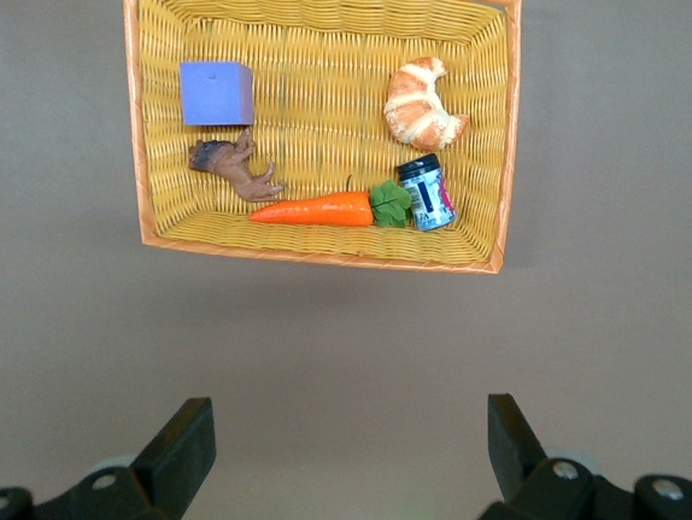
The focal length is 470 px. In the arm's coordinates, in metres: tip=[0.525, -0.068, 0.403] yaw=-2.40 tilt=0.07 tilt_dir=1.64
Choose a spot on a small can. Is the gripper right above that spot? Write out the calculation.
Small can: pixel (420, 175)
Going straight down, the gripper lands at: (386, 226)
Error right in the image ≈ 0.038 m
Error up in the image ≈ 0.060 m
Image right, in the arm's axes = (cos(yaw), sin(yaw)) = (cos(-2.40), sin(-2.40)) = (-0.737, -0.675)
Image up, in the arm's axes = (-sin(yaw), cos(yaw)) = (0.675, -0.737)
Move = error right · image right + error up · image up = 0.038 · (-0.737, -0.675) + 0.060 · (0.675, -0.737) = (0.012, -0.070) m
New position = tip + move = (0.525, -0.068) + (0.012, -0.070) = (0.537, -0.138) m
Length of the move = √(0.012² + (-0.070)²) = 0.071 m
Lined up (within 0.02 m)? 0.071 ≥ 0.02, so no
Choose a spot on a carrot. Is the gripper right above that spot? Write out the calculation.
Carrot: pixel (341, 209)
Going straight down, the gripper lands at: (386, 226)
Error right in the image ≈ -0.049 m
Error up in the image ≈ 0.022 m
Image right, in the arm's axes = (cos(yaw), sin(yaw)) = (cos(-2.40), sin(-2.40)) = (-0.737, -0.675)
Image up, in the arm's axes = (-sin(yaw), cos(yaw)) = (0.675, -0.737)
Move = error right · image right + error up · image up = -0.049 · (-0.737, -0.675) + 0.022 · (0.675, -0.737) = (0.051, 0.017) m
New position = tip + move = (0.525, -0.068) + (0.051, 0.017) = (0.576, -0.051) m
Length of the move = √(0.051² + 0.017²) = 0.054 m
Lined up (within 0.02 m)? 0.054 ≥ 0.02, so no
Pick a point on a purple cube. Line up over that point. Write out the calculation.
Purple cube: pixel (216, 88)
Going straight down, the gripper lands at: (386, 226)
Error right in the image ≈ -0.170 m
Error up in the image ≈ 0.152 m
Image right, in the arm's axes = (cos(yaw), sin(yaw)) = (cos(-2.40), sin(-2.40)) = (-0.737, -0.675)
Image up, in the arm's axes = (-sin(yaw), cos(yaw)) = (0.675, -0.737)
Move = error right · image right + error up · image up = -0.170 · (-0.737, -0.675) + 0.152 · (0.675, -0.737) = (0.228, 0.003) m
New position = tip + move = (0.525, -0.068) + (0.228, 0.003) = (0.753, -0.065) m
Length of the move = √(0.228² + 0.003²) = 0.228 m
Lined up before the move (within 0.02 m)? 0.228 ≥ 0.02, so no
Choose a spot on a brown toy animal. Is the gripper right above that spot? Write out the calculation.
Brown toy animal: pixel (218, 157)
Going straight down, the gripper lands at: (386, 226)
Error right in the image ≈ -0.184 m
Error up in the image ≈ 0.082 m
Image right, in the arm's axes = (cos(yaw), sin(yaw)) = (cos(-2.40), sin(-2.40)) = (-0.737, -0.675)
Image up, in the arm's axes = (-sin(yaw), cos(yaw)) = (0.675, -0.737)
Move = error right · image right + error up · image up = -0.184 · (-0.737, -0.675) + 0.082 · (0.675, -0.737) = (0.191, 0.064) m
New position = tip + move = (0.525, -0.068) + (0.191, 0.064) = (0.716, -0.004) m
Length of the move = √(0.191² + 0.064²) = 0.201 m
Lined up (within 0.02 m)? 0.201 ≥ 0.02, so no
